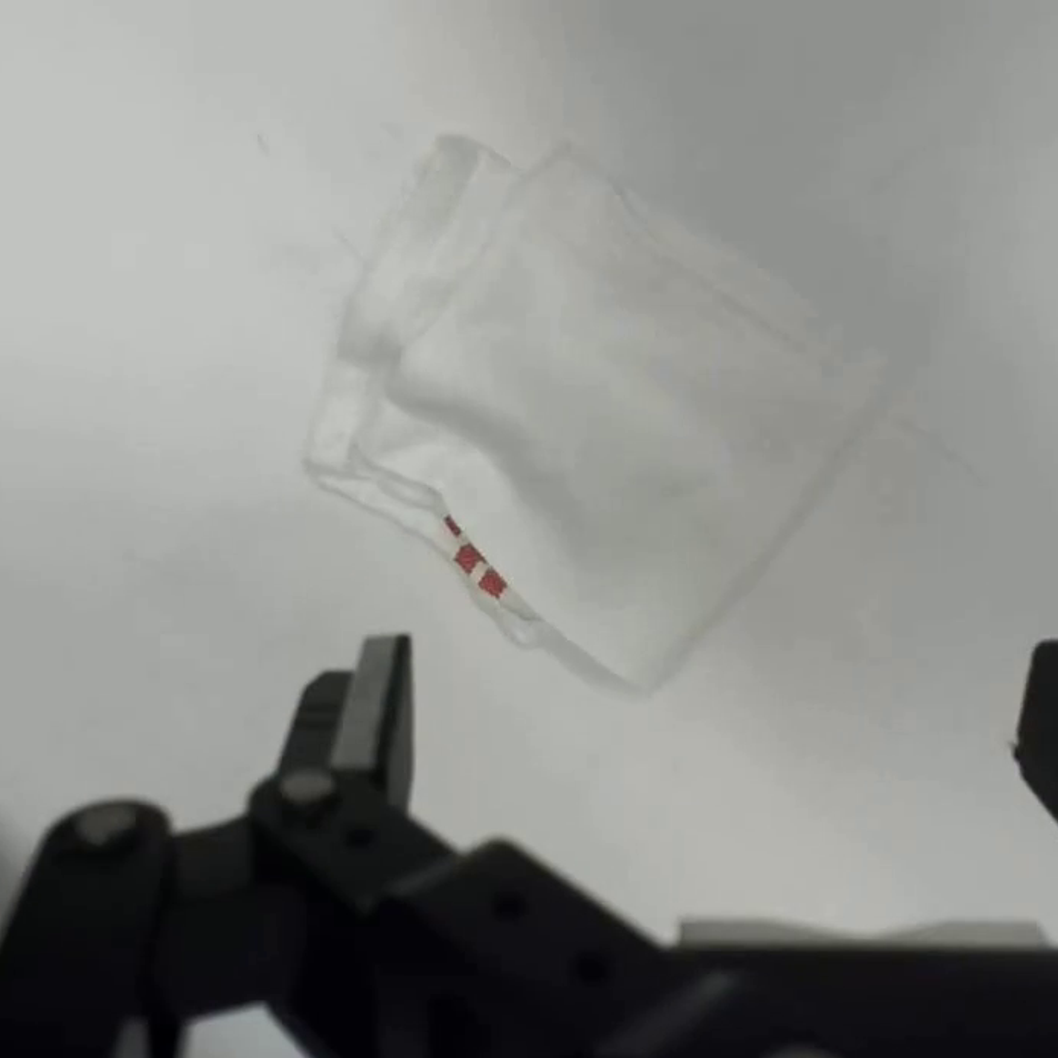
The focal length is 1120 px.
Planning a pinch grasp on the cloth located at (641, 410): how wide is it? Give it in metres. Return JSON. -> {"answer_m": 0.188}
